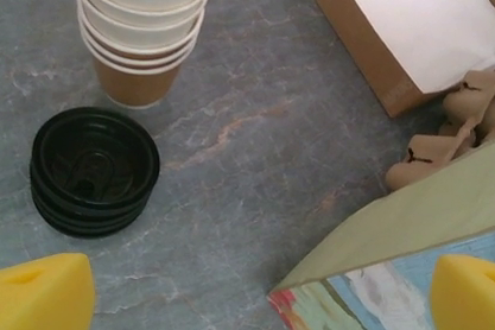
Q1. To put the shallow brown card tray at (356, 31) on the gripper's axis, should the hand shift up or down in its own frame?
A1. down

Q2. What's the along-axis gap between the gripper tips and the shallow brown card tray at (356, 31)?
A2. 15.9 inches

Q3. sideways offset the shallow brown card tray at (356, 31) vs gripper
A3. 3.9 inches right

